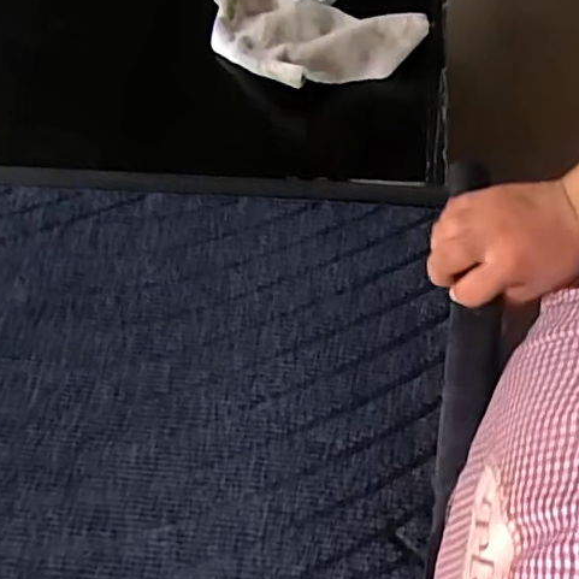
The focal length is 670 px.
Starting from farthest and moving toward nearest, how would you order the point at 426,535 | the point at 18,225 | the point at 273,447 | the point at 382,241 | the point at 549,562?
the point at 18,225, the point at 382,241, the point at 273,447, the point at 426,535, the point at 549,562

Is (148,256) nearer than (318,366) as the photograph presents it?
No

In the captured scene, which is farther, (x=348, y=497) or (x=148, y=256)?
(x=148, y=256)

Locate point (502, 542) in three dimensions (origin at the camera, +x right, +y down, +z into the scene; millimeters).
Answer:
(78, 93, 237)

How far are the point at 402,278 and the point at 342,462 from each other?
161 mm

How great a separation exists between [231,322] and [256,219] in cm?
10.4

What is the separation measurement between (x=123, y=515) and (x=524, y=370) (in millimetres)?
335

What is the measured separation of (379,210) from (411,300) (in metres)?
0.097

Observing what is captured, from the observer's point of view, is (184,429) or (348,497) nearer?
(348,497)

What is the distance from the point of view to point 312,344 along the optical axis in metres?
0.527

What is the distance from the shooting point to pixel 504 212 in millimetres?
480

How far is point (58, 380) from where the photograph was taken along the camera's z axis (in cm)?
56.0

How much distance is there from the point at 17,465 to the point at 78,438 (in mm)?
47

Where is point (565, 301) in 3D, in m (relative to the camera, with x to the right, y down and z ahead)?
(0.116, 0.005, 0.271)

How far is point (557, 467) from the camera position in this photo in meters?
0.221

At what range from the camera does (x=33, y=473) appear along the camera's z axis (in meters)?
0.526

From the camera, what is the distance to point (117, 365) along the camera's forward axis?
1.824 feet

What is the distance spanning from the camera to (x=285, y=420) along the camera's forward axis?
0.498m

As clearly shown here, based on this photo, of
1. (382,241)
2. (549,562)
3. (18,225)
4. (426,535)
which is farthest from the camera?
(18,225)

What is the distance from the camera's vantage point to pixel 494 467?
0.263 m

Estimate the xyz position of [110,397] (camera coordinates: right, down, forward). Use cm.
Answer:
(-13.5, 8.4, 54.4)

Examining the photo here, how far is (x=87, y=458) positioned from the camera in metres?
0.523

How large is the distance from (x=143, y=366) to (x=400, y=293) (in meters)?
0.211
